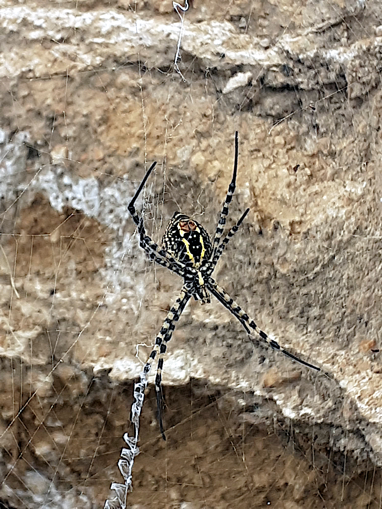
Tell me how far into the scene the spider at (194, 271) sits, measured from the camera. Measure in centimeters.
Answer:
~13.6 centimeters.
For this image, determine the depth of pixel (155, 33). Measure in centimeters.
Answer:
~12.9 centimeters.
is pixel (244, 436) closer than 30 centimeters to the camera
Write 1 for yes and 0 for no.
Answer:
1
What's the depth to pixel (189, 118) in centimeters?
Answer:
~13.3 centimeters.
